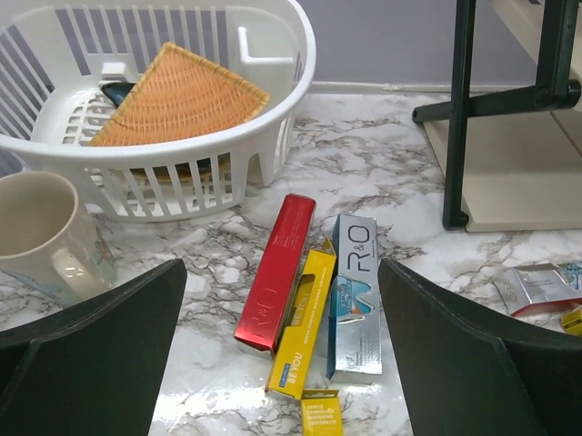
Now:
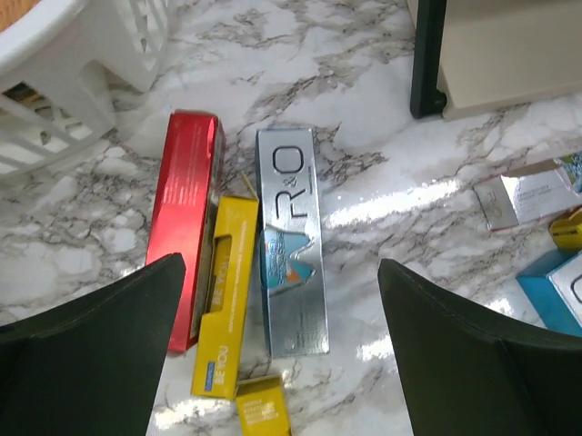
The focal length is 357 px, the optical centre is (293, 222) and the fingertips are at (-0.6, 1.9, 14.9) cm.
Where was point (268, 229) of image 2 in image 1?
[341, 275]
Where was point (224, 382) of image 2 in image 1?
[295, 383]
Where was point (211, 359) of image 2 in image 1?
[287, 361]
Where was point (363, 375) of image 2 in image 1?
[405, 419]
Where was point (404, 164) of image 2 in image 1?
[438, 258]
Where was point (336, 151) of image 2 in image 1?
[389, 242]
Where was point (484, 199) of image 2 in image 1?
[502, 289]
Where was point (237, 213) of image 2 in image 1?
[321, 261]
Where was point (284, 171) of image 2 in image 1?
[356, 240]
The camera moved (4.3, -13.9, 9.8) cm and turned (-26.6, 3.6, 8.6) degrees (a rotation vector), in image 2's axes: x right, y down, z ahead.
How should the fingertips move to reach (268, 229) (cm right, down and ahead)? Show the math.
In image 1: (341, 275)
Lens distortion: small
With the camera's turn undone = (341, 275) rotated by (26.6, -3.6, -8.6) degrees = (314, 99)
Parallax in y = 99 - 229 = -130 px
Pixels from centre = 99 - 222 = -123 px
Depth = (focal length * move down - pixels from centre * move ahead) / parallax = (357 * (-13.9) - (-123) * 9.8) / (-130) = (-4962.3 - (-1205.4)) / (-130) = -3756.9 / (-130) = 28.9 cm
Right of the camera = (x - centre x) * depth / focal length = (268 - 293) * 28.9 / 357 = -2.0 cm
Down from the camera = (y - centre y) * depth / focal length = (229 - 222) * 28.9 / 357 = 0.6 cm
Offset = (right, down, depth) - fingertips = (-2.0, 0.6, 28.9) - (-0.6, 1.9, 14.9) = (-1.4, -1.3, 14.0) cm
Between the fingers? no
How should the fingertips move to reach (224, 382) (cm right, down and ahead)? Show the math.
In image 1: (295, 383)
Lens distortion: small
With the camera's turn undone = (295, 383) rotated by (26.6, -3.6, -8.6) degrees = (283, 208)
Parallax in y = 208 - 382 = -174 px
Pixels from centre = 208 - 222 = -14 px
Depth = (focal length * move down - pixels from centre * move ahead) / parallax = (357 * (-13.9) - (-14) * 9.8) / (-174) = (-4962.3 - (-137.2)) / (-174) = -4825.1 / (-174) = 27.7 cm
Right of the camera ~ -5.4 cm
Down from the camera ~ 12.6 cm
Offset = (right, down, depth) - fingertips = (-5.4, 12.6, 27.7) - (-0.6, 1.9, 14.9) = (-4.8, 10.7, 12.8) cm
Between the fingers? no
